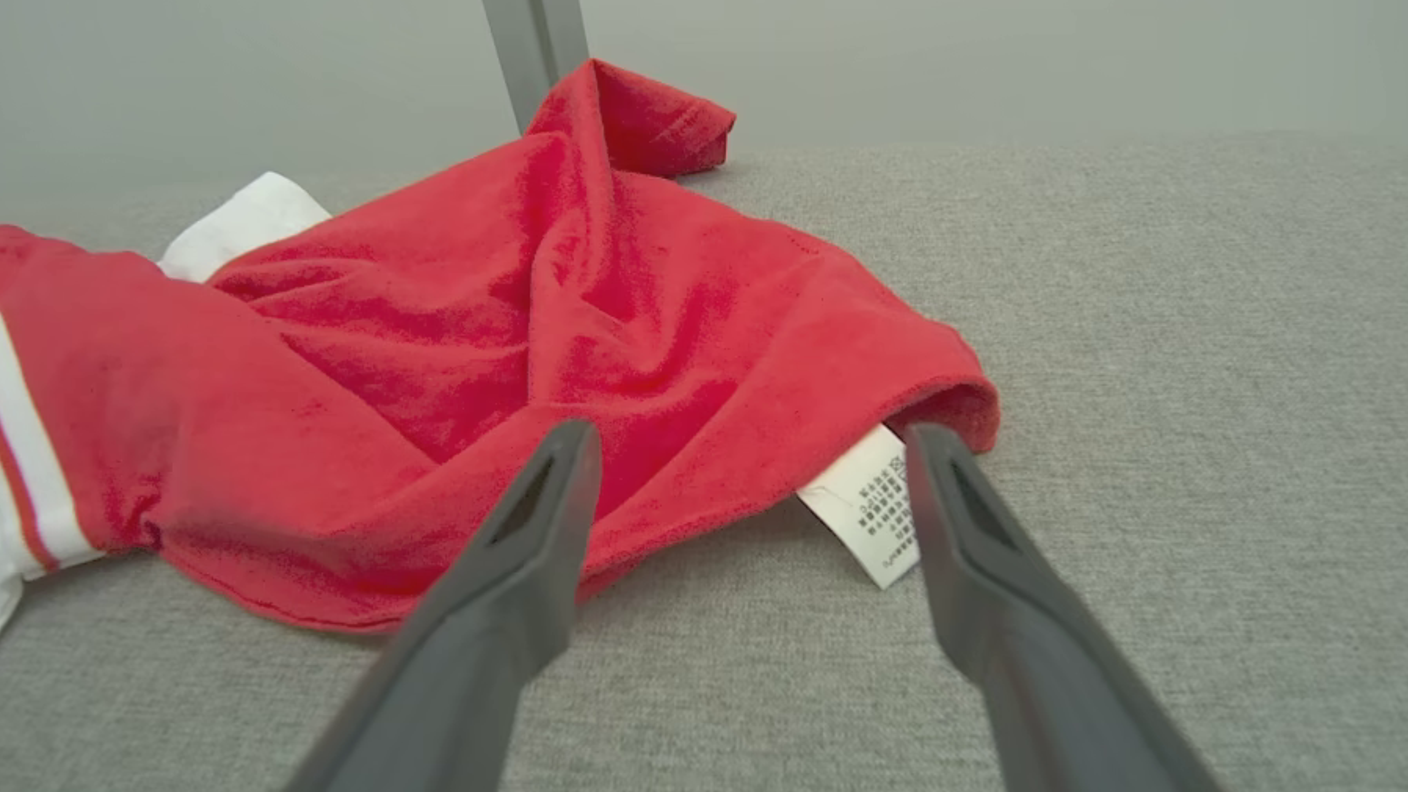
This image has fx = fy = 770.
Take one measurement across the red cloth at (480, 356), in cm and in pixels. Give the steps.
Real size ≈ 22.2 cm
Edge pixels: (62, 473), (848, 255)
Size in pixels = √((848 − 62)² + (473 − 255)²) = 816 px
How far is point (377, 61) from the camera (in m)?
0.657
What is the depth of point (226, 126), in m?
0.702
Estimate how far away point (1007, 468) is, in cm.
19.9
